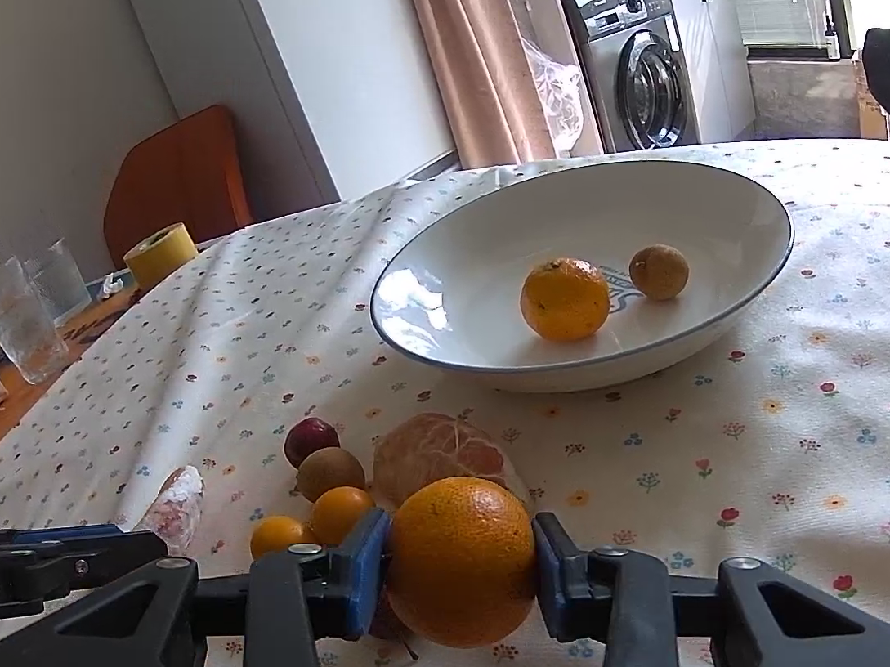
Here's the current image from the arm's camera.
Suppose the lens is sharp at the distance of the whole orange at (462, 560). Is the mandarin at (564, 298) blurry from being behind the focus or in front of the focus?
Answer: behind the focus
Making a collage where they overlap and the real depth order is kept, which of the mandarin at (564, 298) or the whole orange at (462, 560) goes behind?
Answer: the mandarin
